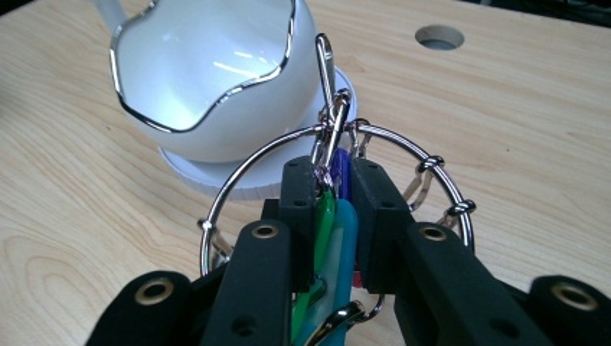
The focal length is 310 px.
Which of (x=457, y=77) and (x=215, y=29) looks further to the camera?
(x=457, y=77)

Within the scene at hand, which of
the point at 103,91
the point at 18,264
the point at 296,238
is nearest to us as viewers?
the point at 296,238

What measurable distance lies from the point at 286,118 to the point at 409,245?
0.131m

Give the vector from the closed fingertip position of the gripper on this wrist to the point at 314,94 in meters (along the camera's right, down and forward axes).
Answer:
(-0.002, -0.058, 0.093)

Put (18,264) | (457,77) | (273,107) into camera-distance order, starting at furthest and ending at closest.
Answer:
(457,77), (18,264), (273,107)

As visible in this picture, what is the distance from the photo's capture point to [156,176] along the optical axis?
24.4 centimetres

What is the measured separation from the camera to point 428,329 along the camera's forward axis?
2.48 inches

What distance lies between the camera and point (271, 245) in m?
0.067

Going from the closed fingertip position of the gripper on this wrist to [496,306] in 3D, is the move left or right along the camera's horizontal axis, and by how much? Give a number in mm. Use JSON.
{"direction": "right", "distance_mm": 23}

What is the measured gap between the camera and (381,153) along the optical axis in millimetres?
242

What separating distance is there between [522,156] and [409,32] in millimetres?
183

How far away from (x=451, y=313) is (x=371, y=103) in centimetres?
24.3

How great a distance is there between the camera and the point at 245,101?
162 mm

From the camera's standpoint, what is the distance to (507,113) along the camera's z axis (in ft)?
0.846

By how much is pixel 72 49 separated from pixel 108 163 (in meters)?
0.212

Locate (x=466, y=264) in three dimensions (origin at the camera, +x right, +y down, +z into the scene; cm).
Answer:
(3.2, 1.8, 6.1)

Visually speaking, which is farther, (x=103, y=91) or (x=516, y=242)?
(x=103, y=91)

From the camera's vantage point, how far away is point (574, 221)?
0.198m

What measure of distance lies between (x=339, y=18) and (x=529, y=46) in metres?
0.200

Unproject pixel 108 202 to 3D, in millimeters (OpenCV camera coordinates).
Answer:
(-147, 22, 233)

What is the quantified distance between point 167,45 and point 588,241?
31.1 centimetres

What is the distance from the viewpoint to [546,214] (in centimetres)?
20.2

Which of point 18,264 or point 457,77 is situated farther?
point 457,77

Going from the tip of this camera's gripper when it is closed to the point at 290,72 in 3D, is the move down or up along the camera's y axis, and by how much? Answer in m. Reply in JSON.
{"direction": "up", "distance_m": 0.061}

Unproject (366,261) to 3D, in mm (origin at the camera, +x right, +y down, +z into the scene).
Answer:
(16, 23, 81)

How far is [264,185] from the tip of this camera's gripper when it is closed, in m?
0.109

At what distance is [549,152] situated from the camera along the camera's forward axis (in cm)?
23.1
